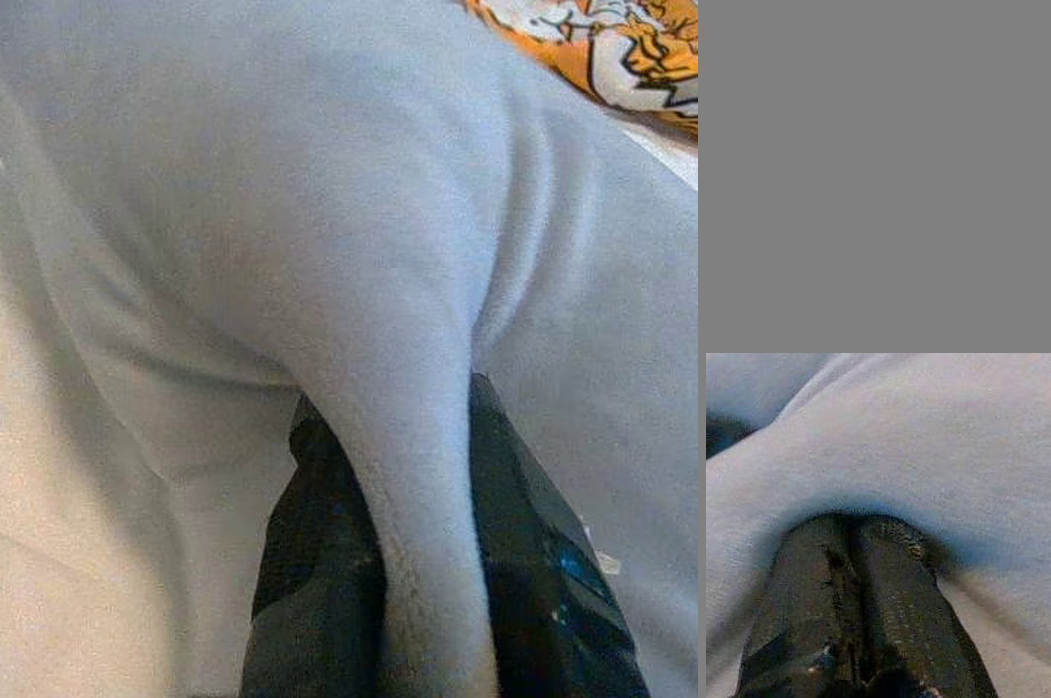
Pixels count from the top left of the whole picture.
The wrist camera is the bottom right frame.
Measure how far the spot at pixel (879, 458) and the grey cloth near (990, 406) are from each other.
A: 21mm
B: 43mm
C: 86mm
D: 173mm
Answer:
A: 21mm
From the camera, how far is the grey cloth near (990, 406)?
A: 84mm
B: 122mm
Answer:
A: 84mm
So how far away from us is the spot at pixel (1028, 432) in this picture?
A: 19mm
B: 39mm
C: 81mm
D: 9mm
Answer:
C: 81mm
